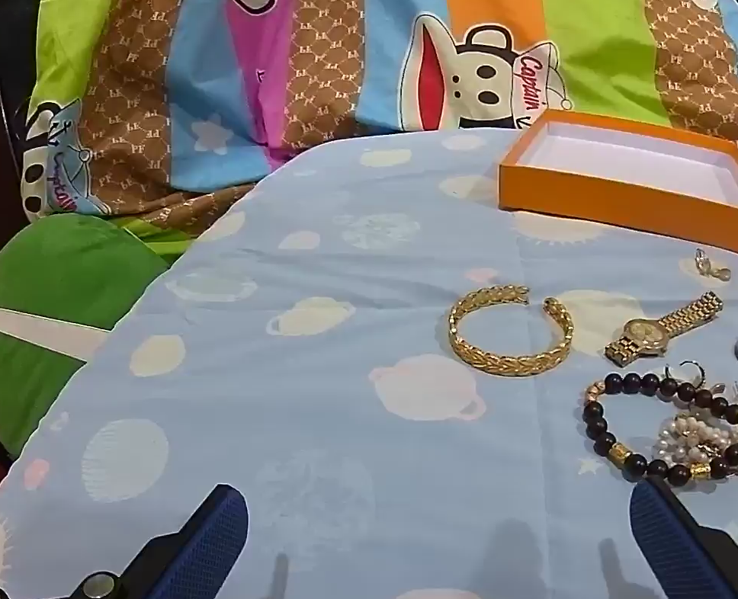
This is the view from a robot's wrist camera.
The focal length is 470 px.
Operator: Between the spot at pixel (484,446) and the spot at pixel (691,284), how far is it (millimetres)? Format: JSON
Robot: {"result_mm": 161}
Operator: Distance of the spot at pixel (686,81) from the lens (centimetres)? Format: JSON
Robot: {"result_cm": 46.9}
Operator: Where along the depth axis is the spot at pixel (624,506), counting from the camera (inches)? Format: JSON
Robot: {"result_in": 5.1}
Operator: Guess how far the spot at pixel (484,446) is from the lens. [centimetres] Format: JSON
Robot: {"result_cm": 16.2}
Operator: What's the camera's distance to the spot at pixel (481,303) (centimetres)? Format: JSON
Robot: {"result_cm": 23.0}
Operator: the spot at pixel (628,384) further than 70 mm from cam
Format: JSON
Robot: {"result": true}
